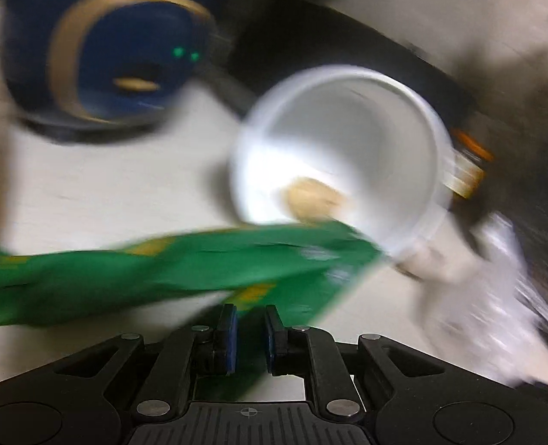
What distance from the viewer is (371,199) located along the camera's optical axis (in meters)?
0.27

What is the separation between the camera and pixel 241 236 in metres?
0.17

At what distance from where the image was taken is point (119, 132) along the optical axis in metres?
0.24

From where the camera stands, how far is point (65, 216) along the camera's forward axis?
0.16 metres

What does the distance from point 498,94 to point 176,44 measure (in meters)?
0.52

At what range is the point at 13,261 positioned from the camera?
0.12m

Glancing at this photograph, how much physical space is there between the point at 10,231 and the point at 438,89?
350mm

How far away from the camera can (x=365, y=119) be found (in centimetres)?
24.4

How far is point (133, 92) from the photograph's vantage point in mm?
210

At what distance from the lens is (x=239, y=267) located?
0.16 m

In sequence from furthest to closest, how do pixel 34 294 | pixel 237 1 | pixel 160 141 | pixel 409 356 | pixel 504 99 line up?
pixel 504 99, pixel 237 1, pixel 160 141, pixel 34 294, pixel 409 356

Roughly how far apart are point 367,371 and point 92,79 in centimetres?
23.5

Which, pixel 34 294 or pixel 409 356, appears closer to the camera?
pixel 409 356

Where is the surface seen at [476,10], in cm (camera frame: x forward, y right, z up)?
(37.8, 35.9, 36.7)

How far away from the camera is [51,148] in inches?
7.59

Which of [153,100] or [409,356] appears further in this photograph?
[153,100]

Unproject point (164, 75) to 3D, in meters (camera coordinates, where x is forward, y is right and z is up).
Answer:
(0.220, -0.083, 0.115)

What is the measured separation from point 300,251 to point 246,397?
8.4 centimetres

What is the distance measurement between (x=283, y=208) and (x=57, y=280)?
0.17 m

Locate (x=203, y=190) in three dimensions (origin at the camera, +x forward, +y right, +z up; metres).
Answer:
(0.234, -0.052, 0.024)

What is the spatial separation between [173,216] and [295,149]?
4.47 inches

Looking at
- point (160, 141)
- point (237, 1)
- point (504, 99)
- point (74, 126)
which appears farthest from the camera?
point (504, 99)
